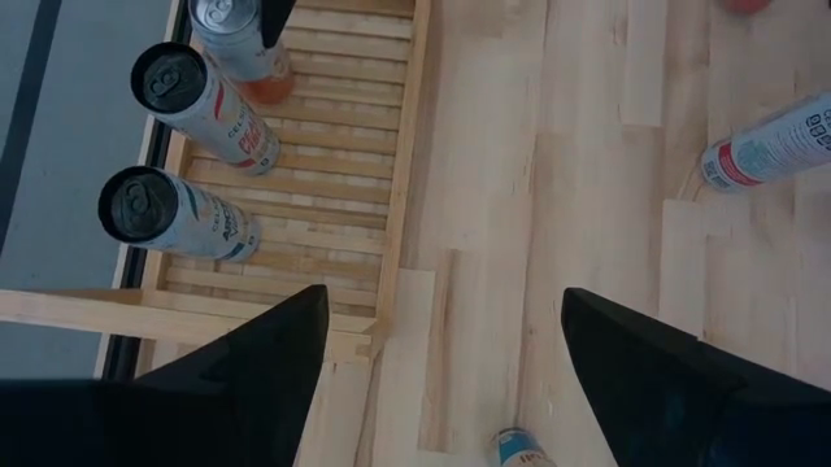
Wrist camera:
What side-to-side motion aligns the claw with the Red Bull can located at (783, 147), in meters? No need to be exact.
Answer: right: 0.30 m
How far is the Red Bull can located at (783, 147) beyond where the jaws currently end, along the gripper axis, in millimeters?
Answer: 259 mm
